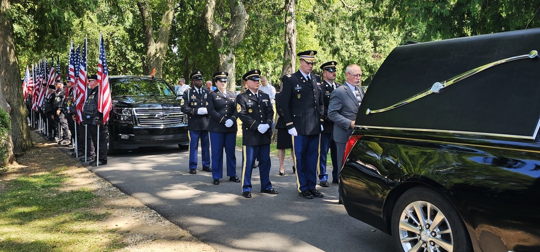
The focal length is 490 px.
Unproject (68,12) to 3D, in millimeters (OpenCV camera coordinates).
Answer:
(-5246, -2957, 12867)

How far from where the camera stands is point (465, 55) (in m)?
4.00

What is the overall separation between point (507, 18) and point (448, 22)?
111 cm

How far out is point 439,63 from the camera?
4.17 meters

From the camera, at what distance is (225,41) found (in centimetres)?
1521

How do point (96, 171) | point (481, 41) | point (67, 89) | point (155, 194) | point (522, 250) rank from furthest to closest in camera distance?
point (67, 89), point (96, 171), point (155, 194), point (481, 41), point (522, 250)

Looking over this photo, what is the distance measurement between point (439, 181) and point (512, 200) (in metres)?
0.58

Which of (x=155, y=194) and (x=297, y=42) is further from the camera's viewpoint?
(x=297, y=42)

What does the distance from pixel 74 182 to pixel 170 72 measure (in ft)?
99.0

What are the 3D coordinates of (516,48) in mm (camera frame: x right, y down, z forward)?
(1822, -571, 3646)

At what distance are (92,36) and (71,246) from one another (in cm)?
2974

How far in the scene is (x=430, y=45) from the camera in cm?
436

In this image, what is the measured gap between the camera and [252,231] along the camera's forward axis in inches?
221

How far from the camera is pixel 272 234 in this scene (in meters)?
5.46

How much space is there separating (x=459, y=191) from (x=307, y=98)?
3910 mm

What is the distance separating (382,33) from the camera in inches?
1999

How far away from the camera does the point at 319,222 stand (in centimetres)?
591

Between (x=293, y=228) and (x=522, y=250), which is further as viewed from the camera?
(x=293, y=228)

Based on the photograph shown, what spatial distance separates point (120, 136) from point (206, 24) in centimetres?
830

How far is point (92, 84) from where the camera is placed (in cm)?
1142

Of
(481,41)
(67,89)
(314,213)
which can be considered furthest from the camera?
(67,89)

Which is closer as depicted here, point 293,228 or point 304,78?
point 293,228

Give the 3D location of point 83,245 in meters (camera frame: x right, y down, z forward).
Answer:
(-1.97, 1.27, 5.21)
